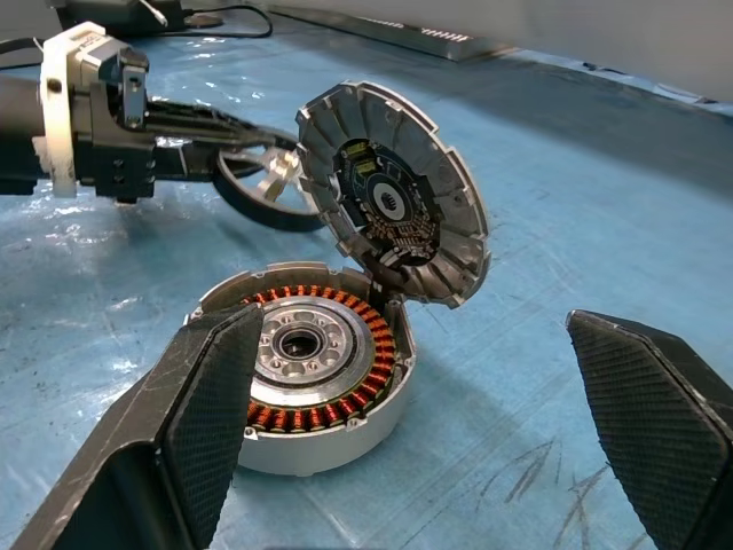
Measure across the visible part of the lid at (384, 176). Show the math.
Real size: about 8.8 cm
Endpoints: (335, 88), (457, 305)
Size in the image = sqrt((457 - 335)^2 + (305 - 88)^2) = 249 px
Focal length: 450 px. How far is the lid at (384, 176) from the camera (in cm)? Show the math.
Distance = focal length * real size / size in the image = 450 * 8.8 / 249 = 15.9 cm
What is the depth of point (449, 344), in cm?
22.3
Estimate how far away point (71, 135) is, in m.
0.211
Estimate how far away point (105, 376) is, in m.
0.200
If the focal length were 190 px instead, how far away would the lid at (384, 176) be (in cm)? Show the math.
Distance = focal length * real size / size in the image = 190 * 8.8 / 249 = 6.7 cm
